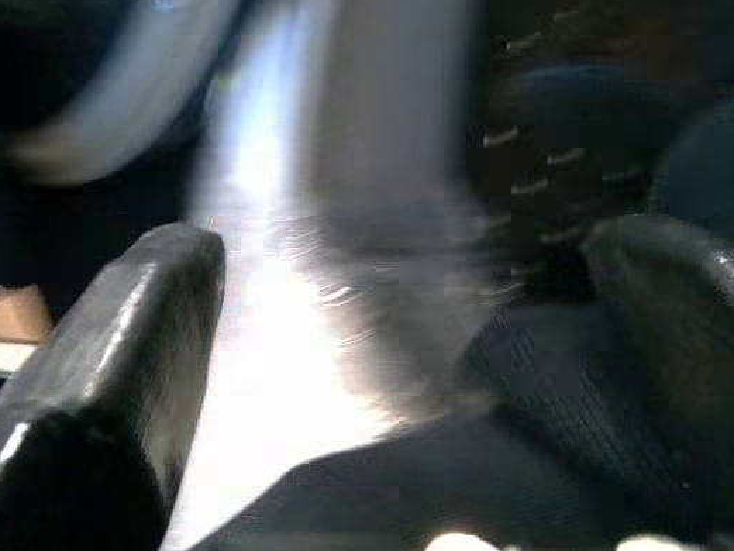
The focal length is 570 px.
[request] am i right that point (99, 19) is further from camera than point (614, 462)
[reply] yes
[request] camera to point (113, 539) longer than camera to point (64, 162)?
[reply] no
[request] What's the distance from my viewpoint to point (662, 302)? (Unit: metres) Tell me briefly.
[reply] It's 0.082 m away.
